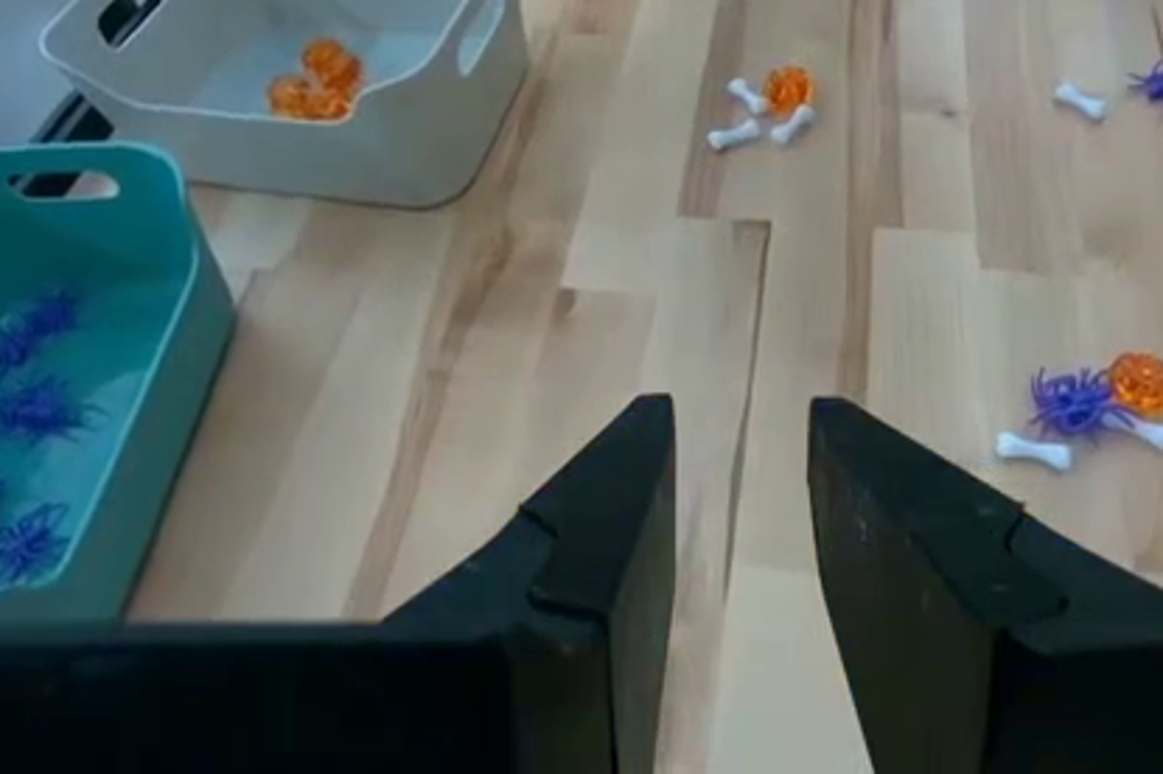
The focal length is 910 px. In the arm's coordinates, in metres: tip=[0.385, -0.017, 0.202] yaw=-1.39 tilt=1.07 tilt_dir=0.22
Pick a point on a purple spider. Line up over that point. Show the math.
Purple spider: pixel (21, 551)
Going straight down, the gripper lands: below the image
Gap right in the image: about -0.267 m
Gap up in the image: about 0.085 m
Image right, in the arm's axes = (cos(yaw), sin(yaw)) = (cos(-1.39), sin(-1.39)) = (0.180, -0.984)
Image up, in the arm's axes = (-sin(yaw), cos(yaw)) = (0.984, 0.180)
Move = gap right * image right + gap up * image up = -0.267 * (0.180, -0.984) + 0.085 * (0.984, 0.180) = (0.036, 0.278) m
Goal = tip + move = (0.385, -0.017) + (0.036, 0.278) = (0.421, 0.261) m
Distance to move = sqrt(0.036^2 + 0.278^2) = 0.280 m
Lined up already (within 0.02 m)? 0.280 >= 0.02, so no
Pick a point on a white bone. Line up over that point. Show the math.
White bone: pixel (1010, 447)
Going straight down, the gripper lands: below the image
Gap right in the image: about 0.097 m
Gap up in the image: about 0.108 m
Image right, in the arm's axes = (cos(yaw), sin(yaw)) = (cos(-1.39), sin(-1.39)) = (0.180, -0.984)
Image up, in the arm's axes = (-sin(yaw), cos(yaw)) = (0.984, 0.180)
Move = gap right * image right + gap up * image up = 0.097 * (0.180, -0.984) + 0.108 * (0.984, 0.180) = (0.124, -0.076) m
Goal = tip + move = (0.385, -0.017) + (0.124, -0.076) = (0.509, -0.093) m
Distance to move = sqrt(0.124^2 + (-0.076)^2) = 0.145 m
Lined up already (within 0.02 m)? 0.145 >= 0.02, so no
